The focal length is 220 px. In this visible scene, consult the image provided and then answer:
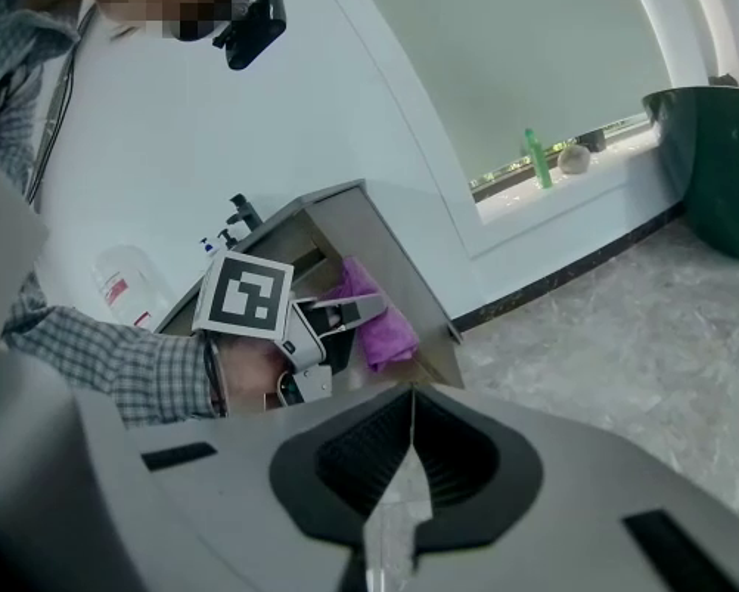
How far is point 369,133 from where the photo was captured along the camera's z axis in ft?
1.954

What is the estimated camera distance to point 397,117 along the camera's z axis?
556mm

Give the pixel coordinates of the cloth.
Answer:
(382, 324)

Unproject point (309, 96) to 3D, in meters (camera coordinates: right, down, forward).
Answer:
(-0.220, -0.623, 0.552)

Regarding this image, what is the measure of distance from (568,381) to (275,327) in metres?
0.815

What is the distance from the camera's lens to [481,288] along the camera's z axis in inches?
32.94

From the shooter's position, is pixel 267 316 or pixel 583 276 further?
pixel 583 276

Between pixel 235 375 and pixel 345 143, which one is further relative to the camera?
pixel 345 143

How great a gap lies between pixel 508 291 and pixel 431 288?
1.121 feet

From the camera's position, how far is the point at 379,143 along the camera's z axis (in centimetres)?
60.9

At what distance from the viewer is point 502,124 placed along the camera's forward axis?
62.1 centimetres

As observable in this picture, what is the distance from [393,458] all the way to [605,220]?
1154 millimetres

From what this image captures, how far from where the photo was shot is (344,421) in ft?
0.243

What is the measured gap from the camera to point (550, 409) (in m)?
0.503

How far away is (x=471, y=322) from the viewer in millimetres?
936

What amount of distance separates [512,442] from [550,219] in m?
0.931

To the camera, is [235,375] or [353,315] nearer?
[235,375]

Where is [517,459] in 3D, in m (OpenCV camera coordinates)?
(0.037, 0.046, 0.045)
